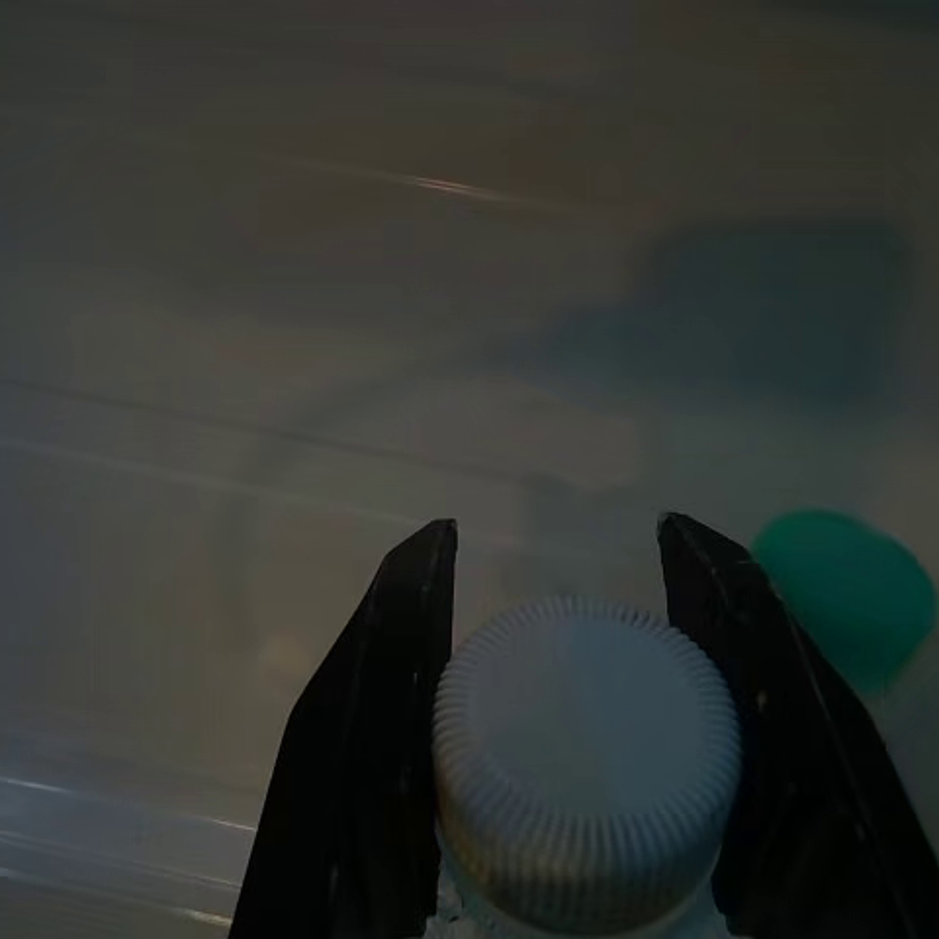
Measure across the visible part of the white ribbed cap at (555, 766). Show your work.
Physical size ≈ 2.7 cm
Edges: (437, 766), (738, 766)
Apparent size = 738 - 437 = 301 px
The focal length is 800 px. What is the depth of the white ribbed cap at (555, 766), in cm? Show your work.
Depth = focal length × physical size / apparent size = 800 × 2.7 / 301 = 7.2 cm
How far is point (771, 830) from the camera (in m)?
0.069
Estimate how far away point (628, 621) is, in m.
0.081
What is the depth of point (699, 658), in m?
0.077
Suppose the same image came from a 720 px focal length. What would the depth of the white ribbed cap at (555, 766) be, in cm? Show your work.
Depth = focal length × physical size / apparent size = 720 × 2.7 / 301 = 6.5 cm
